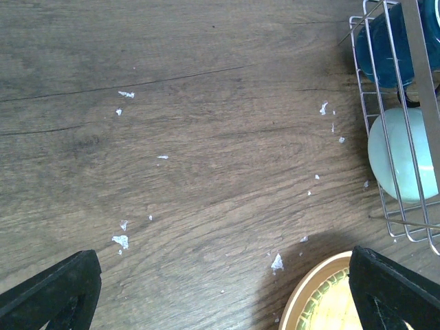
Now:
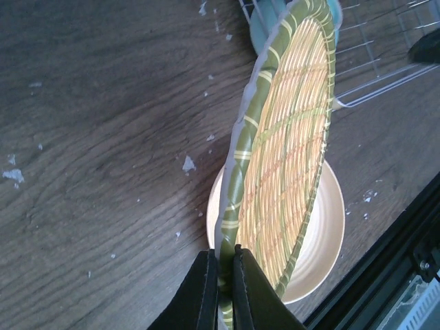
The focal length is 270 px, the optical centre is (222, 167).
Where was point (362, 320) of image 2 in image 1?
out of view
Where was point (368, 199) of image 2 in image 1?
out of view
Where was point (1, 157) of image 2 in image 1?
[115, 221]
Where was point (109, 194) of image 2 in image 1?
[198, 278]
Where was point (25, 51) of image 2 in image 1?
[163, 125]
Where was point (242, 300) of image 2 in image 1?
on the gripper
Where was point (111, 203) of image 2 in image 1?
[197, 289]
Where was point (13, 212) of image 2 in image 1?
[110, 277]
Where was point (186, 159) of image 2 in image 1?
[277, 257]
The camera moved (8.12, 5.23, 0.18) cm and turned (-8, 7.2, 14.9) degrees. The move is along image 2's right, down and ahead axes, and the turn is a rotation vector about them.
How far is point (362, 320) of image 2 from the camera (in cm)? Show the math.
In image 1: out of view, so can't triangulate
Depth: about 39.6 cm
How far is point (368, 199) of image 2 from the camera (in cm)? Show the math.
In image 1: out of view, so can't triangulate
Depth: about 42.6 cm
